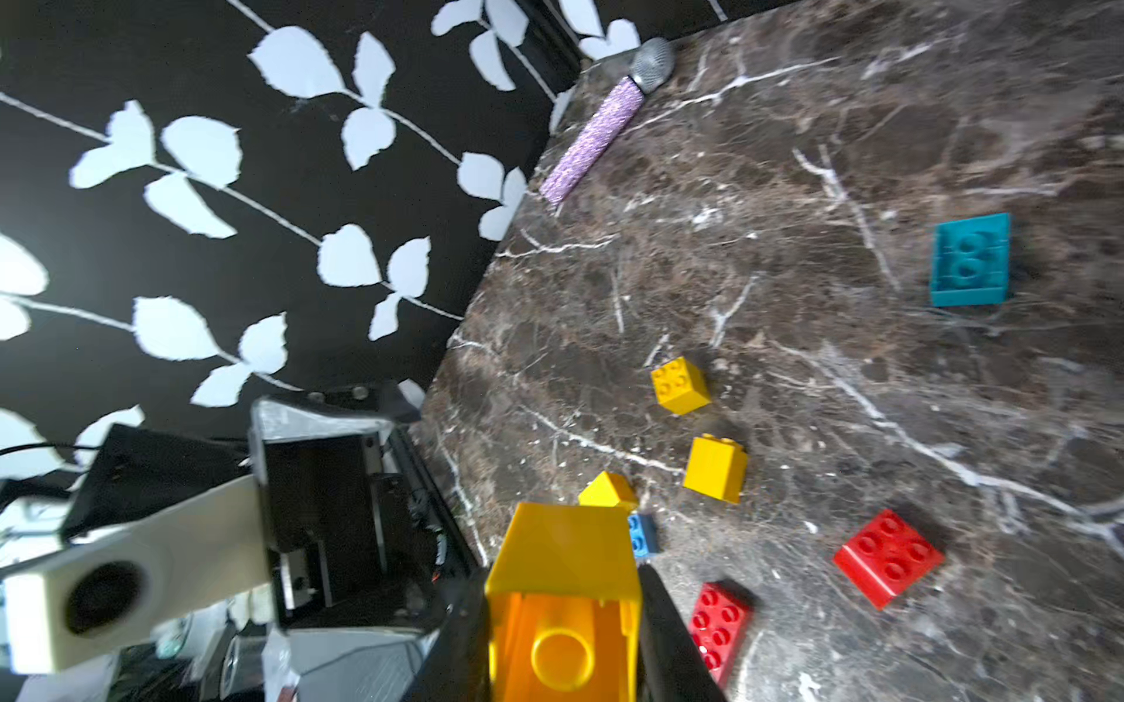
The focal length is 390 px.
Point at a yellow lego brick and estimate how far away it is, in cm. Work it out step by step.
Position in the image: (716, 466)
Edge pixels: (688, 461), (744, 474)
Span in the image = √((744 − 688)² + (474 − 461)²) = 57 px
Real span ≈ 4.3 cm
Distance = focal length × real span ÷ span in the image = 390 × 4.3 ÷ 57 = 29.4 cm
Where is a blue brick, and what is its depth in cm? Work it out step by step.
Position in the image: (973, 242)
Edge pixels: (970, 219), (970, 305)
Span in the image = 305 − 219 = 86 px
Real span ≈ 5.2 cm
Distance = focal length × real span ÷ span in the image = 390 × 5.2 ÷ 86 = 23.6 cm
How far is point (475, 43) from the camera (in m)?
0.650
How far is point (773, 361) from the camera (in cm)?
32.8
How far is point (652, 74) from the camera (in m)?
0.513
